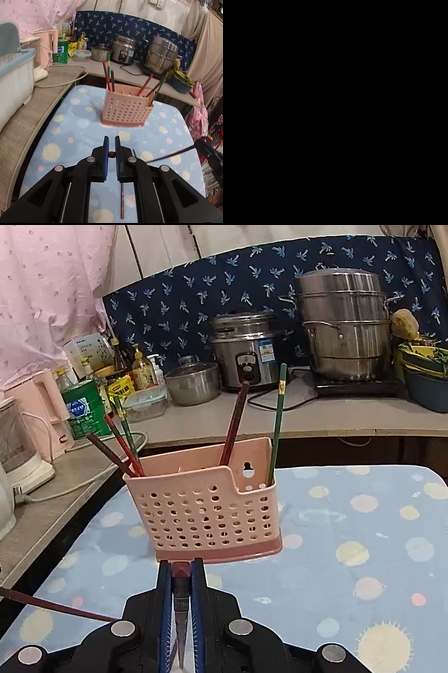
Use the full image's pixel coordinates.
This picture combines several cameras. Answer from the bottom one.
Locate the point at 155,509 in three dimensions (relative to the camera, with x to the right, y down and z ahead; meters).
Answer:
(-0.087, 0.077, 0.371)

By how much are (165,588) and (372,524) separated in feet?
1.29

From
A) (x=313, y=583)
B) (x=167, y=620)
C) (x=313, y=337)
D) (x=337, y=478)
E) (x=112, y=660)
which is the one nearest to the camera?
(x=112, y=660)

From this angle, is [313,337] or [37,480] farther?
[313,337]

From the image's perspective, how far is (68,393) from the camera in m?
0.77

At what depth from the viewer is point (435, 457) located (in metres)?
0.69

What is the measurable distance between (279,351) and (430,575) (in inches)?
31.85

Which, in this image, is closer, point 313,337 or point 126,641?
point 126,641

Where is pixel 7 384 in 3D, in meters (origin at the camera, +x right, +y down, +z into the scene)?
(-0.646, -0.229, 0.731)

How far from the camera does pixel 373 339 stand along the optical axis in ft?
2.37

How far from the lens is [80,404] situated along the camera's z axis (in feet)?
2.60

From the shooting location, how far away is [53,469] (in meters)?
0.62

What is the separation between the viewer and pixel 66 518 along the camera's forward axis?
47.5 centimetres

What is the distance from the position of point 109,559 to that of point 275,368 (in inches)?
30.07

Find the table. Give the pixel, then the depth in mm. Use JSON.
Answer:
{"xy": [398, 558], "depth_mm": 329}

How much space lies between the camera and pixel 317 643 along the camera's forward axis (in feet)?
0.83

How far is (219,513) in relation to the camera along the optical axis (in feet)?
1.19

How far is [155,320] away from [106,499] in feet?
2.94
